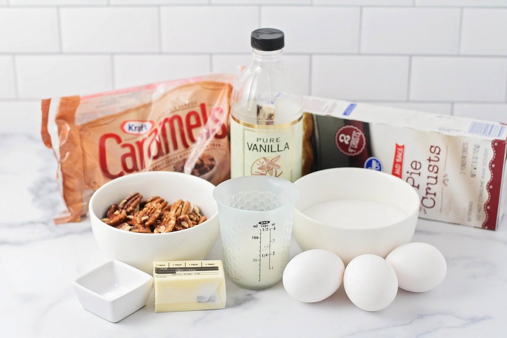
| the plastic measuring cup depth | 32.1 inches |
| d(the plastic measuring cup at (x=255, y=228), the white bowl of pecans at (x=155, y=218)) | 4.1 inches |
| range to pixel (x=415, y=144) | 36.1 inches |
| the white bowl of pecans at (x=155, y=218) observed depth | 34.1 inches |
